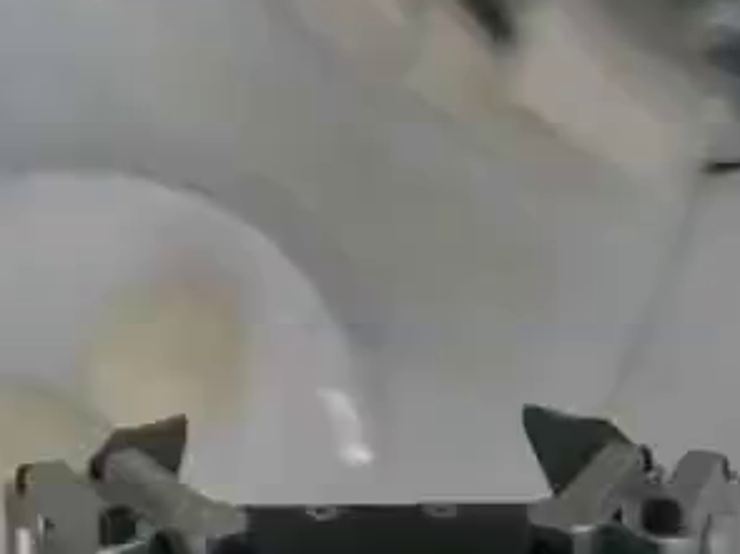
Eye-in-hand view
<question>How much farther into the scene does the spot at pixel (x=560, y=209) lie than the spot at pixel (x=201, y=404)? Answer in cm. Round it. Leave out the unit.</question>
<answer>13</answer>
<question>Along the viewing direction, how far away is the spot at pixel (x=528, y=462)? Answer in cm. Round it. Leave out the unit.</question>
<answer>58</answer>
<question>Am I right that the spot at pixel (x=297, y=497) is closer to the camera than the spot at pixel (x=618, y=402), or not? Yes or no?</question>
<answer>yes</answer>
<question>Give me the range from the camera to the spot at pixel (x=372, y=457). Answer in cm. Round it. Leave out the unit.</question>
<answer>51</answer>
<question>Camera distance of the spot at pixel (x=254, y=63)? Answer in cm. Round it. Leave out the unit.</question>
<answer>43</answer>
